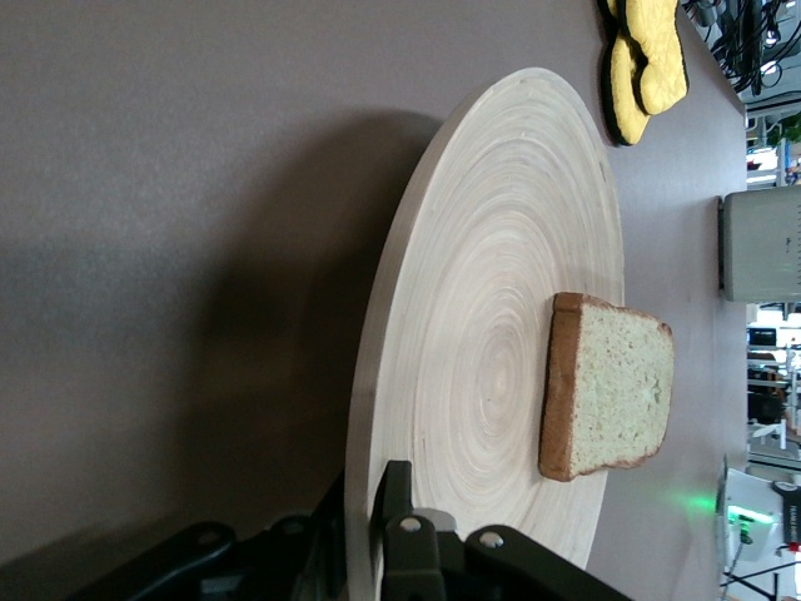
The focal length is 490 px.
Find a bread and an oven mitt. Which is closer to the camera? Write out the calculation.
Bread: pixel (610, 353), depth ≈ 30.7 cm
Oven mitt: pixel (646, 19), depth ≈ 44.5 cm
Compare the depths: 30.7 < 44.5
Answer: bread
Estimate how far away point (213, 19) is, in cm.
15.5
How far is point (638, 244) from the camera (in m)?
0.540
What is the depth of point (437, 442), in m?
0.207
